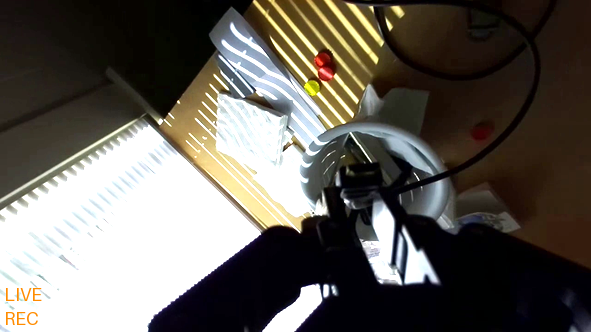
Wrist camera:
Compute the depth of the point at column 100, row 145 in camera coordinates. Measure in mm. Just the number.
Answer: 793
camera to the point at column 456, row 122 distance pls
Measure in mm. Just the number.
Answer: 656
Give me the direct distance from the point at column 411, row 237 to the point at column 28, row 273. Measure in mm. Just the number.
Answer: 748
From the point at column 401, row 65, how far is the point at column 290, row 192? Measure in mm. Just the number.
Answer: 409
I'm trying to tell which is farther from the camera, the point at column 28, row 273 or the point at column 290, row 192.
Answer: point at column 290, row 192
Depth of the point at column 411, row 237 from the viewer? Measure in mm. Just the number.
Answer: 120
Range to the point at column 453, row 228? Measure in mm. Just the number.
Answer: 691
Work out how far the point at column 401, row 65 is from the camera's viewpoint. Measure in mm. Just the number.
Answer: 631
